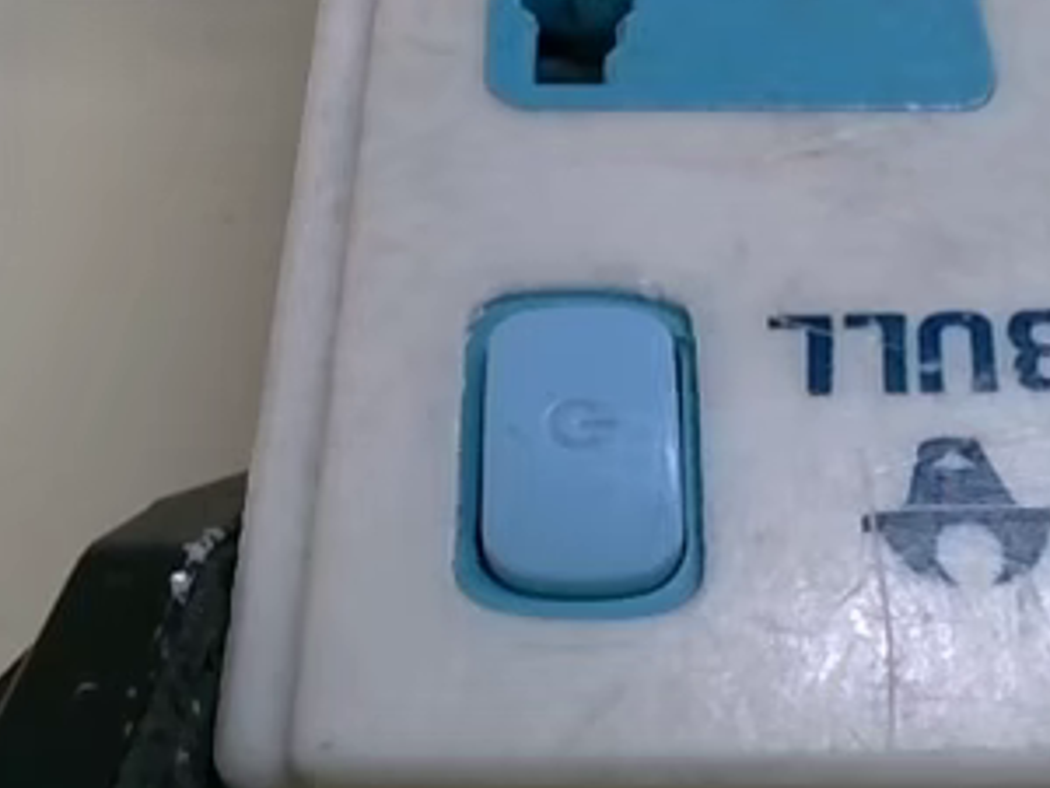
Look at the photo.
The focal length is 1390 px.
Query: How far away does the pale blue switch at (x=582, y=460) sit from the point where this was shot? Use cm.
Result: 7.5 centimetres
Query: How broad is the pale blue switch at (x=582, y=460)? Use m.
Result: 0.011 metres
